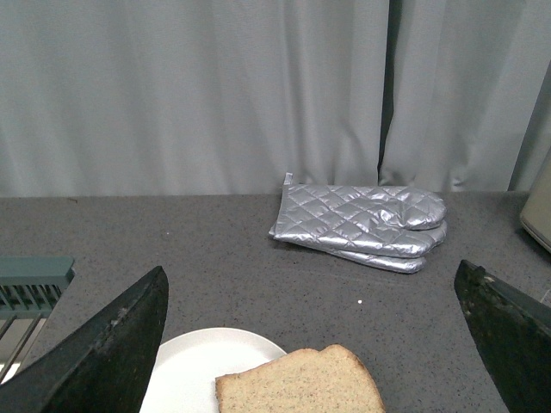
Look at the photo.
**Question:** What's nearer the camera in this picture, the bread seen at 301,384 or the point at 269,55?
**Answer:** bread seen at 301,384

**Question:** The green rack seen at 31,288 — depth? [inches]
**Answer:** 18

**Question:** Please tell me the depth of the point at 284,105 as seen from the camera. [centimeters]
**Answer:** 54

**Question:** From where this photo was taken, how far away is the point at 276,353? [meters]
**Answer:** 0.34

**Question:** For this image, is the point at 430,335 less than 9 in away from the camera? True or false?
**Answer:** False

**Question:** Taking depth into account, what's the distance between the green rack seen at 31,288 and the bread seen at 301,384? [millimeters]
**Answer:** 378

